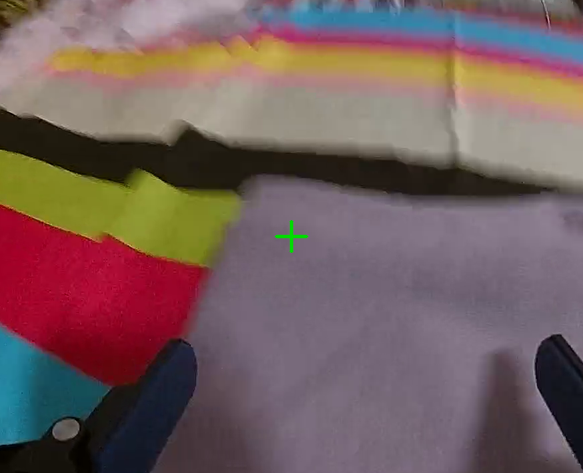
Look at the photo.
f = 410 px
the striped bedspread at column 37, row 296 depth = 19.0cm
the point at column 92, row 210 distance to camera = 22.1cm
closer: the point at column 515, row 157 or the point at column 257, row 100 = the point at column 515, row 157
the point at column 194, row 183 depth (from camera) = 22.2cm
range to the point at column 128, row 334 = 17.0cm
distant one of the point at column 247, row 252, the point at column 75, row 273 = the point at column 75, row 273
